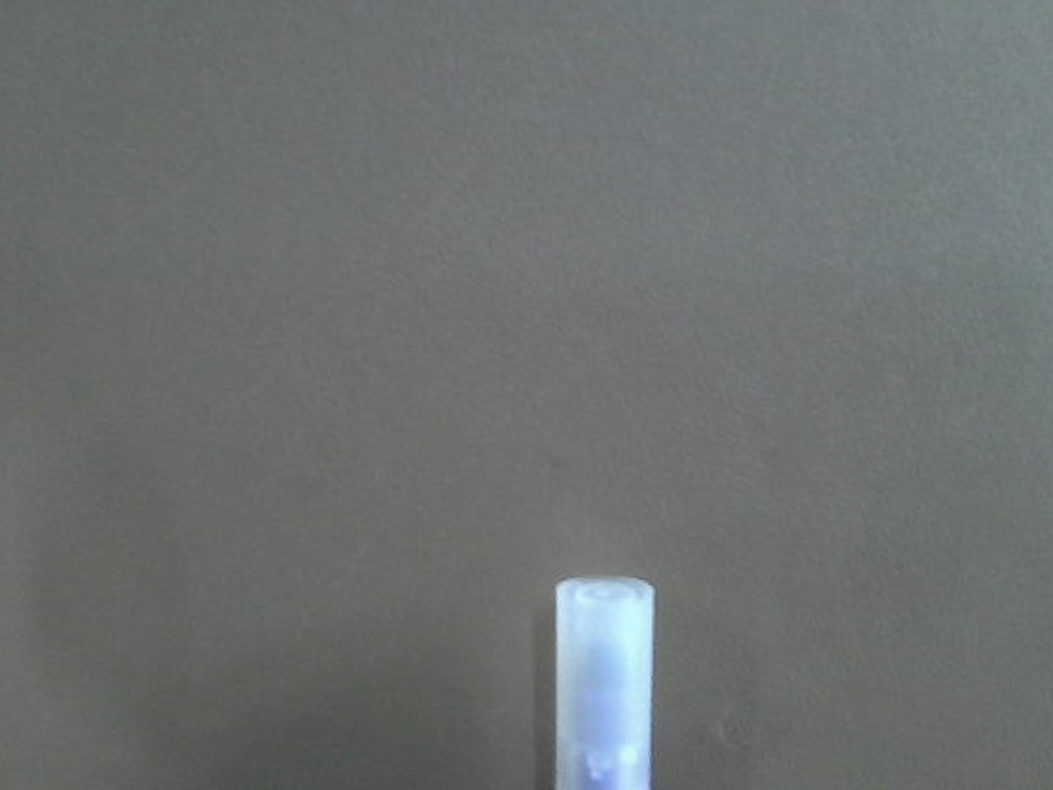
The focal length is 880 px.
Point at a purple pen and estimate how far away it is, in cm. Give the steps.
Position in the image: (606, 614)
Edges: (557, 739), (649, 740)
Apparent span = √((649 − 557)² + (740 − 739)²) = 92 px
Physical span ≈ 1.6 cm
Depth = focal length × physical span ÷ apparent span = 880 × 1.6 ÷ 92 = 15.3 cm
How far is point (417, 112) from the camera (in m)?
0.14
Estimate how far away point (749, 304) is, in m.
0.15
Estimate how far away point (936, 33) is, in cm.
14.2
